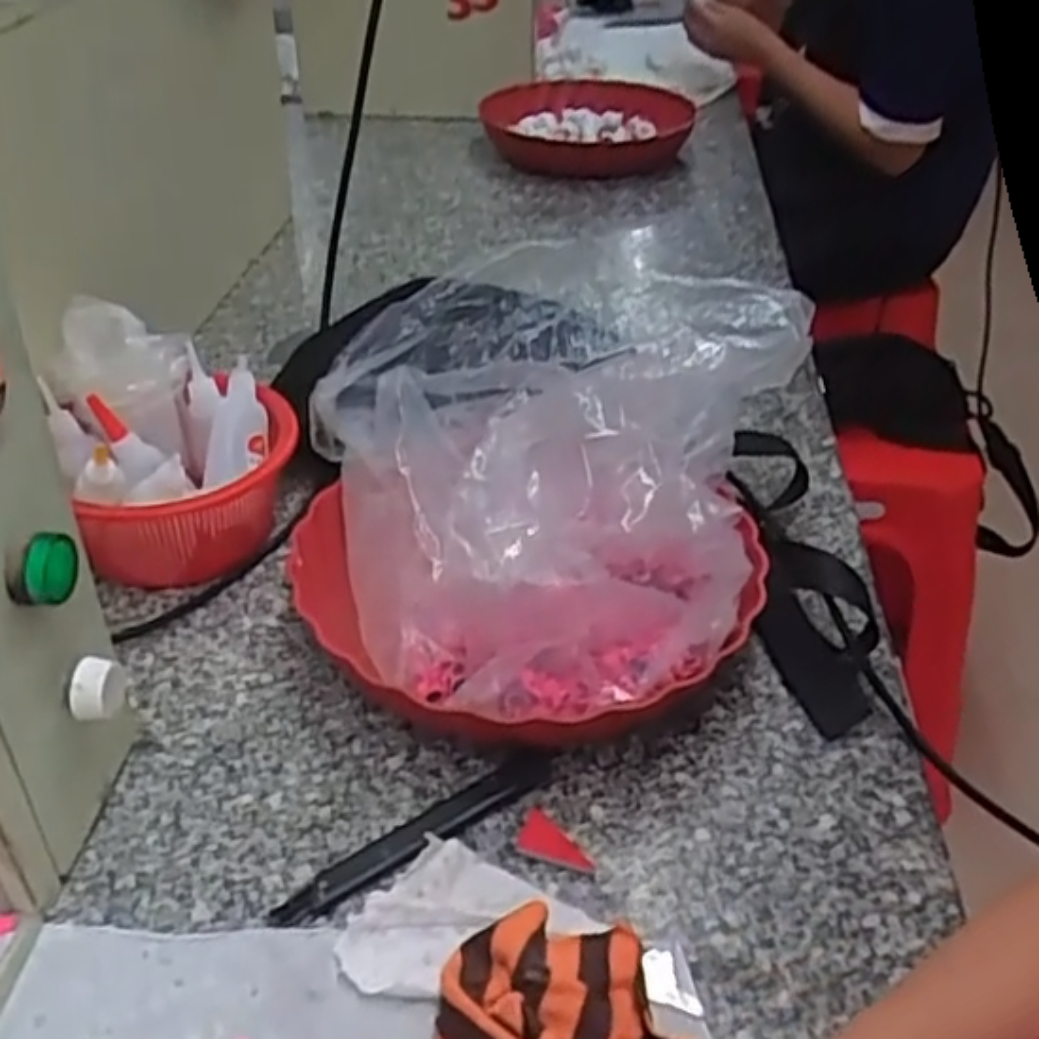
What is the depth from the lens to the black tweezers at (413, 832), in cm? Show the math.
Edge pixels: (268, 922), (551, 755)
Physical size across the view ≈ 14.5 cm
Size in pixels = √((551 - 268)² + (922 - 755)²) = 329 px
Focal length ≈ 1100 px
Depth = focal length · physical size / size in pixels = 1100 · 14.5 / 329 = 48.5 cm
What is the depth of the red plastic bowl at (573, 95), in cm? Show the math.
Edge pixels: (479, 118), (696, 118)
Physical size across the view ≈ 24.7 cm
Size in pixels = 696 - 479 = 217 px
Depth = focal length · physical size / size in pixels = 1100 · 24.7 / 217 = 125.2 cm
